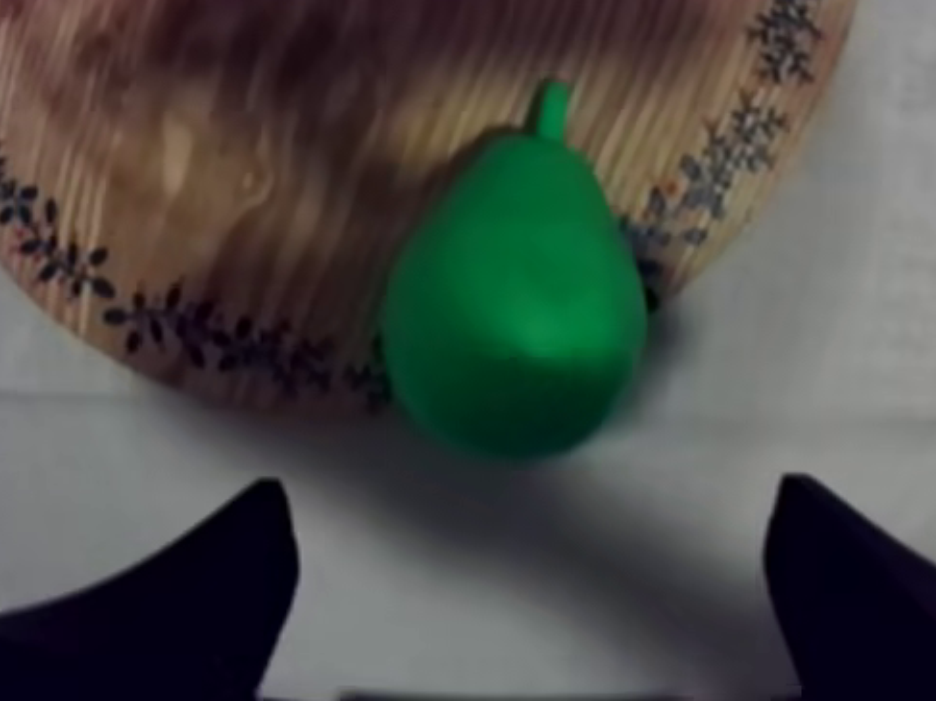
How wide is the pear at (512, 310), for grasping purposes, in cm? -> I'd estimate 5.9 cm.
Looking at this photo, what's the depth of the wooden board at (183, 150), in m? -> About 0.191 m from the camera.
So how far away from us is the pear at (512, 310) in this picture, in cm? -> About 14.7 cm from the camera.
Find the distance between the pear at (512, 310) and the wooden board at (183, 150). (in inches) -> Roughly 4.7 in in a straight line.
